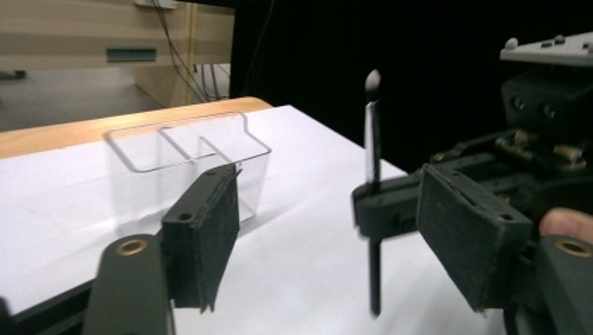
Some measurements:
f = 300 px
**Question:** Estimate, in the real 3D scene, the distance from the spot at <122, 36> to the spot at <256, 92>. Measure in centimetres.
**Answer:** 61.6 cm.

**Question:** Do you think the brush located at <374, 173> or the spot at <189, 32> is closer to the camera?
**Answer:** The brush located at <374, 173>.

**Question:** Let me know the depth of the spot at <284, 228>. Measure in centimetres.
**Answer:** 33.1 cm.

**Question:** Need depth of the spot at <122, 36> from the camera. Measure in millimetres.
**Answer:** 1252 mm.

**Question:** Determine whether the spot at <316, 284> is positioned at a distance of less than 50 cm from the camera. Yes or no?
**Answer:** Yes.

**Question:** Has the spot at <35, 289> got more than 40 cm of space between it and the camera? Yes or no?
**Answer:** No.

